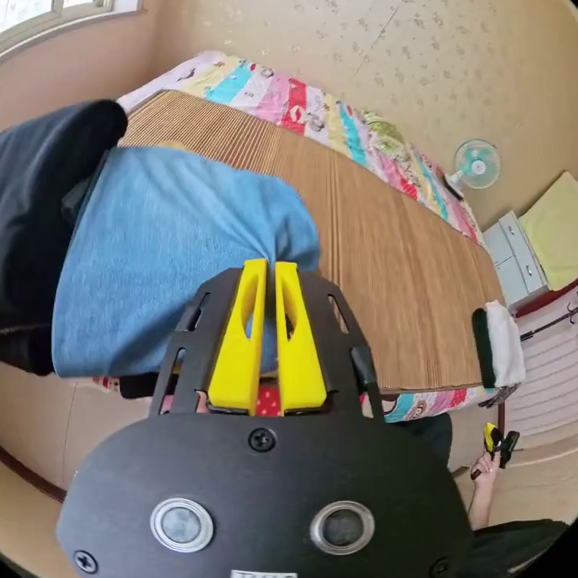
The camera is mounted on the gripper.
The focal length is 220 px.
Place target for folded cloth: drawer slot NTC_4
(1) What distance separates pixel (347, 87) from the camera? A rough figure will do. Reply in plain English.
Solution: 0.97 metres, roughly.
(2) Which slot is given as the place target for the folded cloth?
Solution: The place target is drawer slot NTC_4.
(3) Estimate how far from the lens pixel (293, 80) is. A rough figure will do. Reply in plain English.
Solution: 0.92 metres, roughly.
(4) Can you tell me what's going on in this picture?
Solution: A black gripper with yellow fingers is at a piece of blue fabric on a bed covered with a brown slatted mat, with a small fan and a white drawer unit in the background.
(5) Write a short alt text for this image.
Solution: Gripper pinching blue fabric over a bed
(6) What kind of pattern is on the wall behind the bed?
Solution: The wall is a pale beige with a scattered pattern of small, darker motifs.
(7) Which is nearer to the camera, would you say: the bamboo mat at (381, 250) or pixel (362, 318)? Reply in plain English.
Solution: Pixel (362, 318), it seems.
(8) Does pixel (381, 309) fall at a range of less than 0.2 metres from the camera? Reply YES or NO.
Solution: NO.
